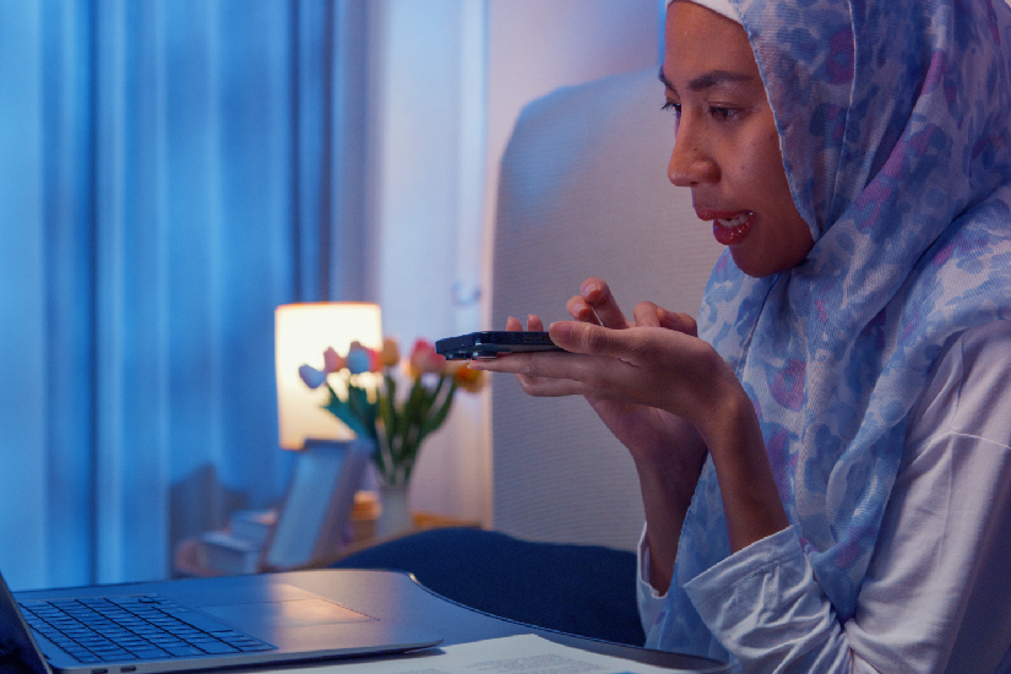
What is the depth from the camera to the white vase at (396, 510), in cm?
225.6
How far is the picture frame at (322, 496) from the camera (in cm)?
203.7
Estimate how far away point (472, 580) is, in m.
1.153
